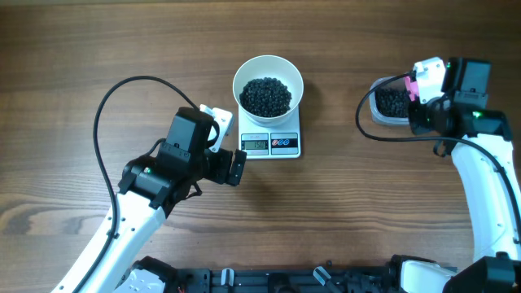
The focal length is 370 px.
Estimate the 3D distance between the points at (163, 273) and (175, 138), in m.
0.28
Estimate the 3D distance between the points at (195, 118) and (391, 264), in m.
0.47
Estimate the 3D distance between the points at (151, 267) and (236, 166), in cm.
24.5
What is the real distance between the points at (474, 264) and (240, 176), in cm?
39.2
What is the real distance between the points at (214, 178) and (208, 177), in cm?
1.1
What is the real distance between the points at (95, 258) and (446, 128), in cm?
50.2
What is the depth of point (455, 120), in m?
0.54
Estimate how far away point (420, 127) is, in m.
0.71
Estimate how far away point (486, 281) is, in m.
0.39
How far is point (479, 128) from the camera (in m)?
0.51
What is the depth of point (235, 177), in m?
0.69
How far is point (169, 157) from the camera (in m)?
0.56
